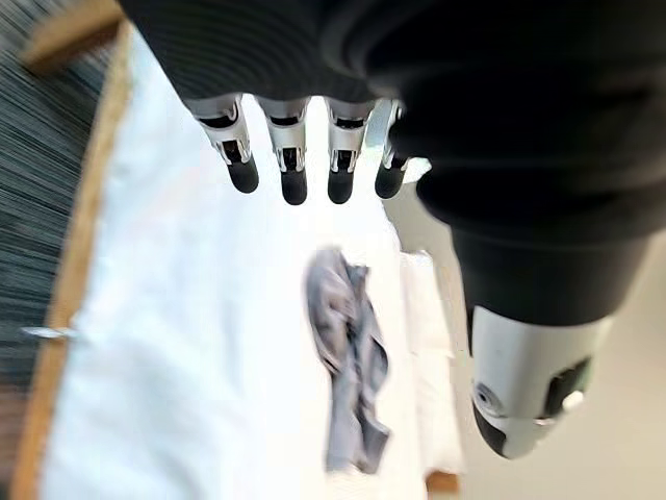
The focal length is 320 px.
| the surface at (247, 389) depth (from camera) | 0.31m |
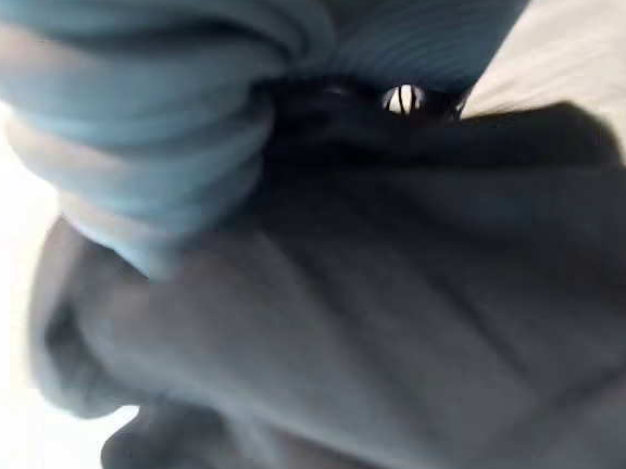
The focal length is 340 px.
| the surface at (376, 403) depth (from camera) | 0.06m |
